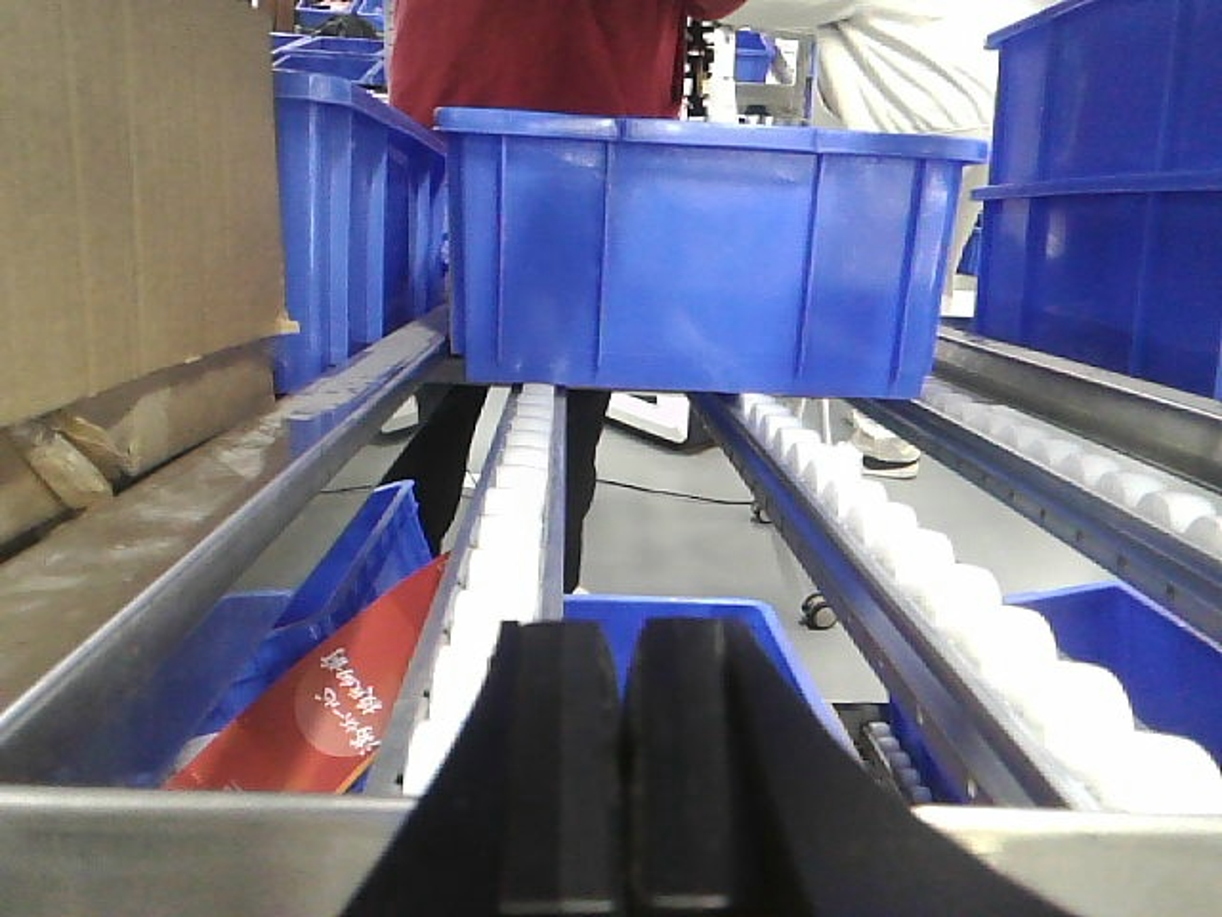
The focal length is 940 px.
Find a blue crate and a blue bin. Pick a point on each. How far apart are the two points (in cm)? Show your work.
Blue crate: at (680, 256), depth ≈ 62.6 cm
Blue bin: at (1110, 90), depth ≈ 78.8 cm
Offset across the image ≈ 40.1 cm
Depth offset = 78.8 - 62.6 = 16.2 cm
Distance = √(offset across the image² + depth offset²) = √(40.1² + 16.2²) = 43.2 cm
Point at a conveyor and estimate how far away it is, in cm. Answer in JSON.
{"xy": [201, 854], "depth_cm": 15.9}
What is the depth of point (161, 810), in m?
0.158
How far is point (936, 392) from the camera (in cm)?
69.2
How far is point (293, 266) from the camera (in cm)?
52.7
